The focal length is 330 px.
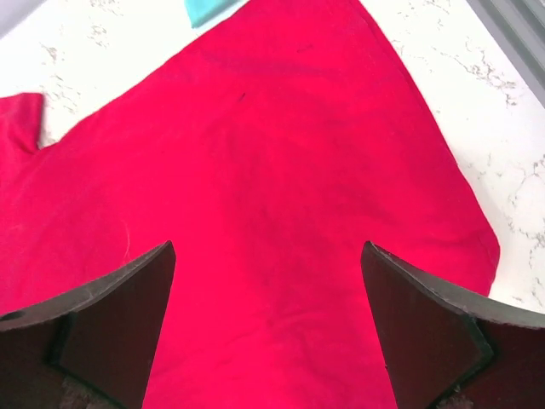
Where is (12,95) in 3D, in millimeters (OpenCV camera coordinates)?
(-373, -158, 475)

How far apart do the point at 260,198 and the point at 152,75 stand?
0.210 m

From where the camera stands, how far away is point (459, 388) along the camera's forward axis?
73mm

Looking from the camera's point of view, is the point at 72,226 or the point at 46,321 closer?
the point at 46,321

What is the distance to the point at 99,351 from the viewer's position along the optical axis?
0.278 ft

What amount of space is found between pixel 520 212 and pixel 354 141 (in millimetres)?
154

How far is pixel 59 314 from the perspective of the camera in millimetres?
73

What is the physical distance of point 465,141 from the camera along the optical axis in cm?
29.7

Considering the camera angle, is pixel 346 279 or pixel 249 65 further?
pixel 249 65

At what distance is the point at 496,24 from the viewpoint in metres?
0.300

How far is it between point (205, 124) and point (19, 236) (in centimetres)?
30.5

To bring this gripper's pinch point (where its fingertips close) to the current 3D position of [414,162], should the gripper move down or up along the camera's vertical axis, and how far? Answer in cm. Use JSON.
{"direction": "up", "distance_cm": 6.0}

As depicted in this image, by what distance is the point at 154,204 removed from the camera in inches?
15.17

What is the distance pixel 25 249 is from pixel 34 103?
0.201 m

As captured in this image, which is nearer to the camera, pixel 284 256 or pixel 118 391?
pixel 118 391

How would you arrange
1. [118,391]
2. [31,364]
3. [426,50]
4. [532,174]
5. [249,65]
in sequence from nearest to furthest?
[31,364] → [118,391] → [532,174] → [426,50] → [249,65]

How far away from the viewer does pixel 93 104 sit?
0.434 meters

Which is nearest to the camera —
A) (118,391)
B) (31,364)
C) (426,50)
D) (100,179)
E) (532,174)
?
(31,364)

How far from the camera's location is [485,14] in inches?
11.94

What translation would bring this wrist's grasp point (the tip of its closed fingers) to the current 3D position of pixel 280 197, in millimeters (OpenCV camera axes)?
(12, -29, 193)

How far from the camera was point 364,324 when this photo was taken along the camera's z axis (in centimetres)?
30.7

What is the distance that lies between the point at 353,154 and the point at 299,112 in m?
0.072

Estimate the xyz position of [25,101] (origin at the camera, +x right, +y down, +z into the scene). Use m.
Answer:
(-0.343, -0.144, 0.460)

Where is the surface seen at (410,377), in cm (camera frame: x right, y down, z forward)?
(4.2, 5.1, 9.8)

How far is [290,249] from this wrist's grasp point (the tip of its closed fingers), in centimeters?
18.7

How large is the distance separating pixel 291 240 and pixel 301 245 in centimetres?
1.1

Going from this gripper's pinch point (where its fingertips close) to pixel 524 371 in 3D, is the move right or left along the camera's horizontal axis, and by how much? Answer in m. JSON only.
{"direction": "right", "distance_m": 0.045}
